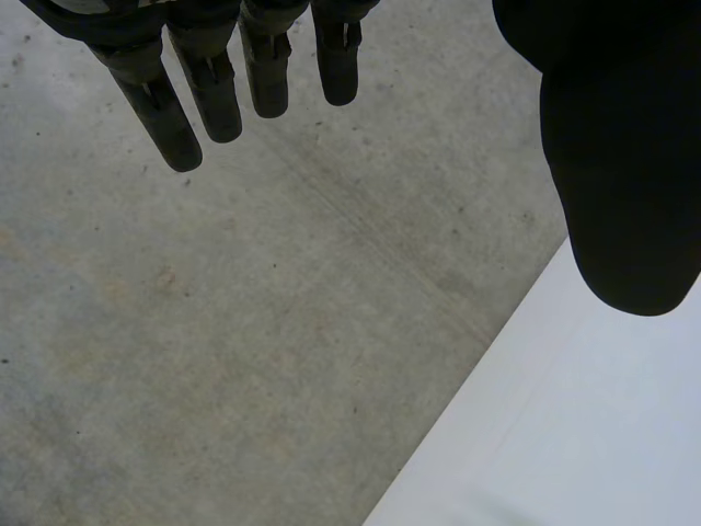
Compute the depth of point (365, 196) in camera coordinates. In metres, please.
Roughly 0.660 metres.

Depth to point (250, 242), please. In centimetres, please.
The depth is 60.6 centimetres.

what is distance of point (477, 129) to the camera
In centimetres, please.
The depth is 73.2 centimetres.

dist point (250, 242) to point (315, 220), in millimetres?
~100 millimetres

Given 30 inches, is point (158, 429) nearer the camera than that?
Yes

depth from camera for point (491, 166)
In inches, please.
It's about 28.4 inches away.

